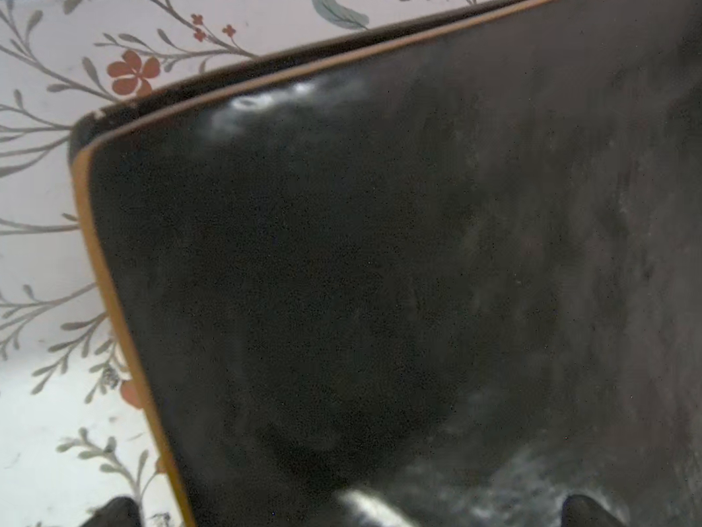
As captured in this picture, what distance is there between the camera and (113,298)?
92mm

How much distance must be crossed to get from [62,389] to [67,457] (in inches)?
0.79

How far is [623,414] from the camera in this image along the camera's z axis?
0.403 ft

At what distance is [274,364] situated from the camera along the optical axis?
10.0 cm

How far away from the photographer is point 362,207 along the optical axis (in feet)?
0.354

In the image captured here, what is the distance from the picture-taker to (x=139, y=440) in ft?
0.471

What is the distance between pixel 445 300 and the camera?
11.2cm

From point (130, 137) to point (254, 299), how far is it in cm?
4.1

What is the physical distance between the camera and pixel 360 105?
109 mm

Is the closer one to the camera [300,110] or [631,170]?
[300,110]

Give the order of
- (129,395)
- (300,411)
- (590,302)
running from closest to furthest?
(300,411)
(590,302)
(129,395)

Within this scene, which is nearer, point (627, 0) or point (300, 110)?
point (300, 110)

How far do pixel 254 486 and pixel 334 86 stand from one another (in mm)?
88

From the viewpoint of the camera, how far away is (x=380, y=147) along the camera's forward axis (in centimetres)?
11.0

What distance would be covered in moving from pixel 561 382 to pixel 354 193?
0.242ft

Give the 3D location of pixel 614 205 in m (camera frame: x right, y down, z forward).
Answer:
(0.075, -0.015, 0.125)

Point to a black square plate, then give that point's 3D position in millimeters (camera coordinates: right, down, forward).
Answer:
(481,260), at (34, -1, 115)

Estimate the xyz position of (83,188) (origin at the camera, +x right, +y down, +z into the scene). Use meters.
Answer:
(-0.055, -0.014, 0.092)
